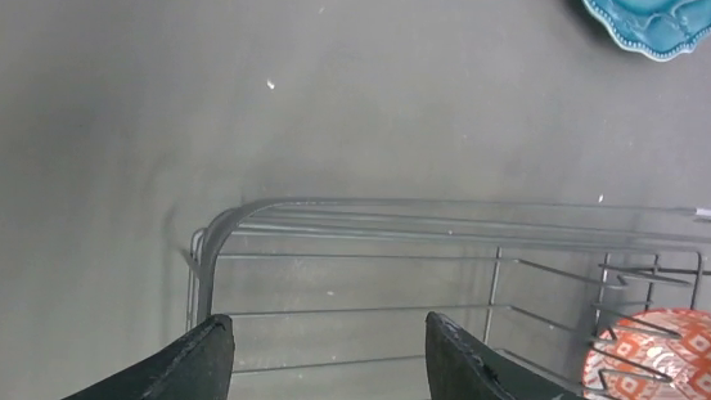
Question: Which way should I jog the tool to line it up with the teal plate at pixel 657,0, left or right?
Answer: Right.

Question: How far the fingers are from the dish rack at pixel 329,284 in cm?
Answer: Around 14.5 cm.

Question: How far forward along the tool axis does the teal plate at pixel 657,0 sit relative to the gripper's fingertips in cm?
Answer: Around 30.4 cm.

